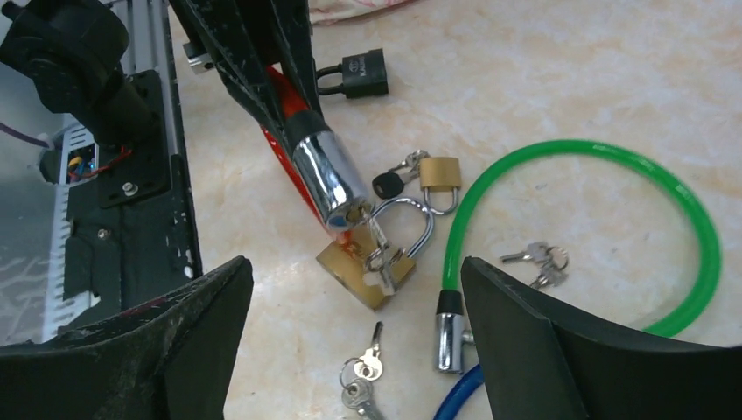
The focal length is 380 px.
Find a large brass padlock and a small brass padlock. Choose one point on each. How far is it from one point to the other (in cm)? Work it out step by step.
Large brass padlock: pixel (344, 258), depth ≈ 30.9 cm
Small brass padlock: pixel (439, 168), depth ≈ 34.8 cm
Difference in the image plane ≈ 11.5 cm
Depth difference = 34.8 - 30.9 = 3.9 cm
Straight-line distance = √(difference in the image plane² + depth difference²) = √(11.5² + 3.9²) = 12.1 cm
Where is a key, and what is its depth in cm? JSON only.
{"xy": [356, 395], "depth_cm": 26.7}
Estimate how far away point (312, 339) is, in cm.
29.4
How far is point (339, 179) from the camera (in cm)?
15.4
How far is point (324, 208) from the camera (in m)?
0.156
